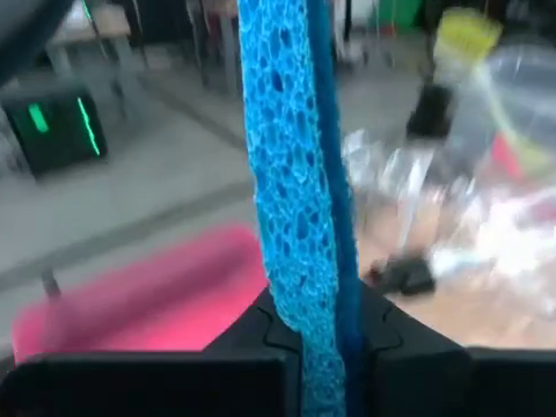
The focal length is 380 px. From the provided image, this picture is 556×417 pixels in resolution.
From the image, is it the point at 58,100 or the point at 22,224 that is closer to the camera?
the point at 22,224

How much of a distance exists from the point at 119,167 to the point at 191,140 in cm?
61.8

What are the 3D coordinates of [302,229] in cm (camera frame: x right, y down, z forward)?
(0.4, 0.4, 6.8)

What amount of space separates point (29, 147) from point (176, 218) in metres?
1.268

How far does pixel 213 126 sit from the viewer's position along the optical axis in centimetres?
330.3

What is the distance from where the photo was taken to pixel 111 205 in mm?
2199

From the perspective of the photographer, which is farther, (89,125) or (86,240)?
(89,125)

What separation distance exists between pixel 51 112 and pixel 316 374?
2.967m

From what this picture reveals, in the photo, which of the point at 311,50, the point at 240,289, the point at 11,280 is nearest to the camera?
the point at 311,50

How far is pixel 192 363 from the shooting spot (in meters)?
0.035

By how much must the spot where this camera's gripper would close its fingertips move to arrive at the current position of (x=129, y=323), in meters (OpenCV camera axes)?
(-0.141, 0.082, 0.219)

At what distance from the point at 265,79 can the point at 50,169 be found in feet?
9.854

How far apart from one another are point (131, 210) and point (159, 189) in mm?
256

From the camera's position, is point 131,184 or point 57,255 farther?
point 131,184

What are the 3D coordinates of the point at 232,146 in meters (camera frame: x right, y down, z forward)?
(-0.351, -0.476, 2.893)

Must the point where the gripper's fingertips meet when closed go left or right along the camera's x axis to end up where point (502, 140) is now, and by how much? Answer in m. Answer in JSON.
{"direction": "right", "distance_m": 0.235}

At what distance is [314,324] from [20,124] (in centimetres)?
293.5

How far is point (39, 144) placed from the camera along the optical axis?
2.517 meters

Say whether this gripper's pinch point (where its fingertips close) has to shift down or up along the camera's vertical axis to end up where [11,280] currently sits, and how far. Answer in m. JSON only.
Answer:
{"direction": "down", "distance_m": 0.302}

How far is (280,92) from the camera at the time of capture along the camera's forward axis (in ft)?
0.215

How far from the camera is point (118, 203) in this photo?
2.224 metres

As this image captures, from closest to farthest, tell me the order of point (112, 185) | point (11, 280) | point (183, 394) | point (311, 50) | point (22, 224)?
point (183, 394) < point (311, 50) < point (11, 280) < point (22, 224) < point (112, 185)

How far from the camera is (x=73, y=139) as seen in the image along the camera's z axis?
2653mm

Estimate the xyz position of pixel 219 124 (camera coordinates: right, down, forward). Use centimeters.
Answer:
(-52.1, -74.9, 335.6)

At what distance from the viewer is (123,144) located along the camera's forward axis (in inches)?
119.60

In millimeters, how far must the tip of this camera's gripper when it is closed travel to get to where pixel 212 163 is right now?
2590

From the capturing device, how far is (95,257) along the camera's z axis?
1.772 metres
